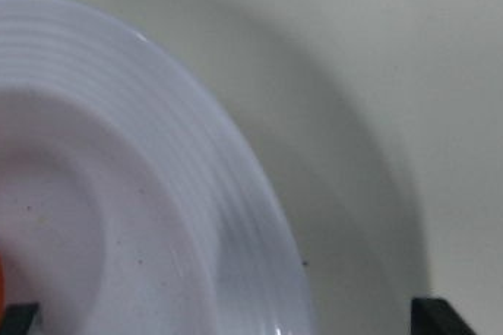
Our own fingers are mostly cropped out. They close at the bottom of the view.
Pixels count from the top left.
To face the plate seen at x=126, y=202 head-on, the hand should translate 1 inch to the left and 0 inches up.
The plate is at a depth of 9 inches.
